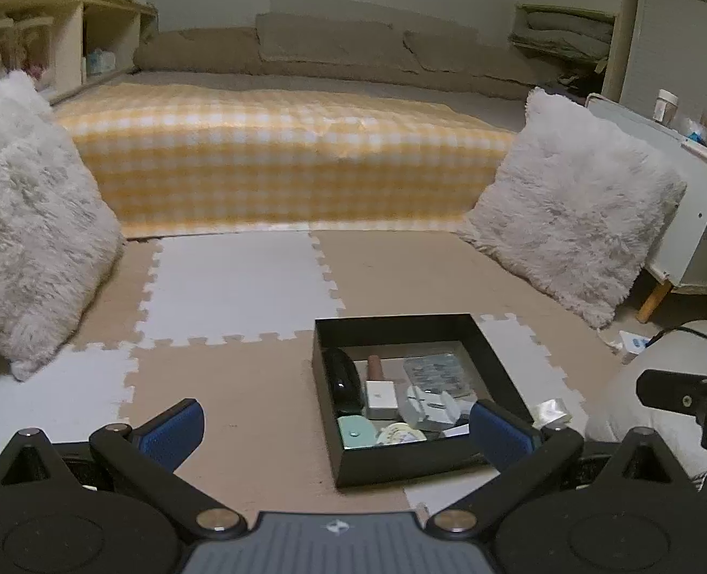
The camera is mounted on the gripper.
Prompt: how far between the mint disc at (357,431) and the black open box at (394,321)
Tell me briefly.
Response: 5.7 inches

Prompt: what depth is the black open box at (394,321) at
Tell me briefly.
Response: Around 19.0 inches.

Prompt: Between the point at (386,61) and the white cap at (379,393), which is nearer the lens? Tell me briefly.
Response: The white cap at (379,393) is closest.

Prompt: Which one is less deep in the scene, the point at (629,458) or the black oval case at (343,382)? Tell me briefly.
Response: The point at (629,458) sits closer.

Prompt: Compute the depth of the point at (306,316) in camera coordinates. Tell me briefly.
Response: Maybe 22.3 inches.

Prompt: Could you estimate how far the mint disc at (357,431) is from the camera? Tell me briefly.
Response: Looks like 15.6 inches.

